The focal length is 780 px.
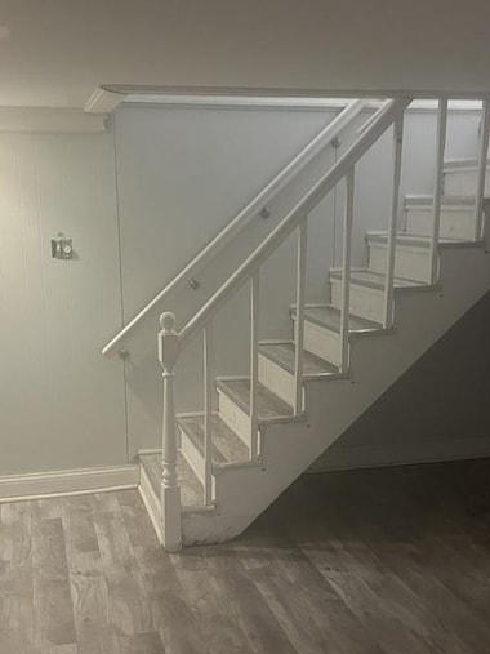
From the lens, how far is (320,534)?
11.2 ft

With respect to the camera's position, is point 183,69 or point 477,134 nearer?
point 183,69

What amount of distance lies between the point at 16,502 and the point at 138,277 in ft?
4.12

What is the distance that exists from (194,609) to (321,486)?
142 centimetres

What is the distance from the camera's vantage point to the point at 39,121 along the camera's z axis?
3.57 metres

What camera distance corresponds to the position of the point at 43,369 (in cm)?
378

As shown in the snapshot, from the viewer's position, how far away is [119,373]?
387 cm

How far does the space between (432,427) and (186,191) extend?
1.92 metres

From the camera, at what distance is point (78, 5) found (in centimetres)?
179

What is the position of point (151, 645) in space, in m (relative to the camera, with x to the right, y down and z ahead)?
(-0.31, 1.05, 2.52)

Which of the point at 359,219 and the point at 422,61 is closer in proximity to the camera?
the point at 422,61

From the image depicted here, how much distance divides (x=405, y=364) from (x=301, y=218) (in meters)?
0.79

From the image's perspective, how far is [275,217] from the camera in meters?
3.94

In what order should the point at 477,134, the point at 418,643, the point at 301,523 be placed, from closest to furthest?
1. the point at 418,643
2. the point at 301,523
3. the point at 477,134

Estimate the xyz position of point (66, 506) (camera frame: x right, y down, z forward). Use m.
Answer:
(-0.87, 0.87, 3.74)

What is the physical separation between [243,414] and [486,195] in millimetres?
1587

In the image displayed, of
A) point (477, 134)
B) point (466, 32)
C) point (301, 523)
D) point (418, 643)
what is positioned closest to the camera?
point (466, 32)

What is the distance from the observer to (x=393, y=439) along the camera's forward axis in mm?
4384

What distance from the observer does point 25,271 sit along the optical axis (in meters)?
3.69

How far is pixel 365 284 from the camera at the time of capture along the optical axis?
3.71m

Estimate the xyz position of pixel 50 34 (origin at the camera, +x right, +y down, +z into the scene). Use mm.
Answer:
(-500, -750, 2059)

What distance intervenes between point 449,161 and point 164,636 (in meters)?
2.74

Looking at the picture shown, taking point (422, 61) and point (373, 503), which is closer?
point (422, 61)
